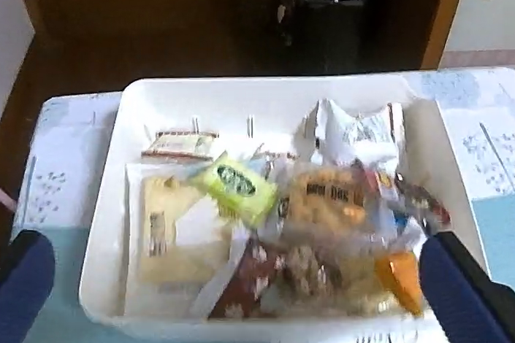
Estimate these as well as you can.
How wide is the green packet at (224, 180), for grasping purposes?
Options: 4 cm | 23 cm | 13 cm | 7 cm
4 cm
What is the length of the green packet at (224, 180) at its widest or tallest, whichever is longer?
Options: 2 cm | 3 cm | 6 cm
6 cm
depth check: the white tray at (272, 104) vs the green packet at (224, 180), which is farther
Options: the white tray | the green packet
the white tray
